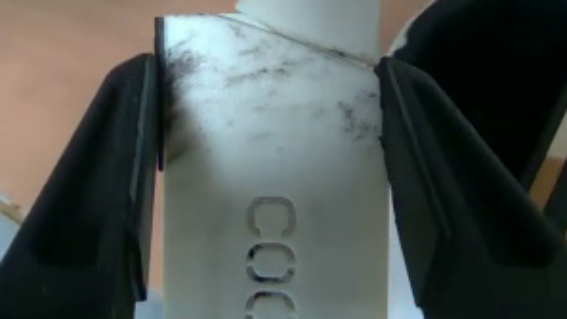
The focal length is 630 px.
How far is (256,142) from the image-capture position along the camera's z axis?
127 mm

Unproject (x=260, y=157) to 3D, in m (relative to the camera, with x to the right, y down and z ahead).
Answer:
(-0.005, -0.001, 0.127)

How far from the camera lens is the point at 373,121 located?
5.16 inches

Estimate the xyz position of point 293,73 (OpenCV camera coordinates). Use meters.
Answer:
(0.002, -0.018, 0.128)

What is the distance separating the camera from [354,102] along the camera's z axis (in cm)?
13.0

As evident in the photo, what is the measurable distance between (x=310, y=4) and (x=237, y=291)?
0.198ft

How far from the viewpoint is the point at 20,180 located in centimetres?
50.3

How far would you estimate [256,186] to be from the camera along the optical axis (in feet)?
0.418

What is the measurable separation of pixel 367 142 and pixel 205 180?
0.034 meters

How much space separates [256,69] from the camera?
0.128 meters

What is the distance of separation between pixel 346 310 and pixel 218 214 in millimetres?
32

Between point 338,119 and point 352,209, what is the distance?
0.060 feet

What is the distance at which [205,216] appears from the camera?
0.128 metres

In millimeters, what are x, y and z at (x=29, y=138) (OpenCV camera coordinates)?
(-221, -18, 524)

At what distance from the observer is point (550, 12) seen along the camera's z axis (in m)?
0.273

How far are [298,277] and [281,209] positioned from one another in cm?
1.4

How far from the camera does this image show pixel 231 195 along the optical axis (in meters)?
0.128

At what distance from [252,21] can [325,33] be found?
15 millimetres
